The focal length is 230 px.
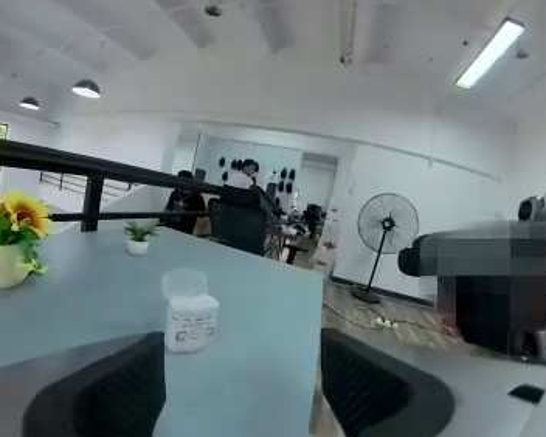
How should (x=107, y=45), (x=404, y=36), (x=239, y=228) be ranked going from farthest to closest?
(x=107, y=45)
(x=404, y=36)
(x=239, y=228)

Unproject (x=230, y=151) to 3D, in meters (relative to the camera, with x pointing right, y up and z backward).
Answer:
(-0.946, 1.532, -5.111)

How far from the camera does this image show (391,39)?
2.643m

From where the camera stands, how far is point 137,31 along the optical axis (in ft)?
10.001

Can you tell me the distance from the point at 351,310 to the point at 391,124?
8.759 feet

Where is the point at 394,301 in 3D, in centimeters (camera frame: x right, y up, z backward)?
(179.5, -119.7, -317.2)

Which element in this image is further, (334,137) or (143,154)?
(143,154)

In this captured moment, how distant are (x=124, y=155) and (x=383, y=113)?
15.577ft

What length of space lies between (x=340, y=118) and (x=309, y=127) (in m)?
0.488

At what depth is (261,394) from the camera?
25.3 cm

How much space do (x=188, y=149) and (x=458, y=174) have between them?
510.1 centimetres

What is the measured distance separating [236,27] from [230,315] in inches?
166.04

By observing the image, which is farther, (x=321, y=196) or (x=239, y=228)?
(x=321, y=196)

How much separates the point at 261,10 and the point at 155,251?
3.426 meters

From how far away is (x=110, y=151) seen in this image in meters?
4.171

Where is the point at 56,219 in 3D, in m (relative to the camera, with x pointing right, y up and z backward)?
(-0.764, 0.000, -0.633)

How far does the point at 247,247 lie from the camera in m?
1.799

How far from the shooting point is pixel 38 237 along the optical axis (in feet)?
0.917

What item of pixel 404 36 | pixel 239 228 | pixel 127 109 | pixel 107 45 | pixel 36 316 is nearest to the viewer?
pixel 36 316

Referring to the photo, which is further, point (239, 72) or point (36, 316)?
point (239, 72)

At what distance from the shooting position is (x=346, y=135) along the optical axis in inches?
131.49

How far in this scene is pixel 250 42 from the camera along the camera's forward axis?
11.282 ft

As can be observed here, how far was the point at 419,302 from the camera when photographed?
3.185 metres
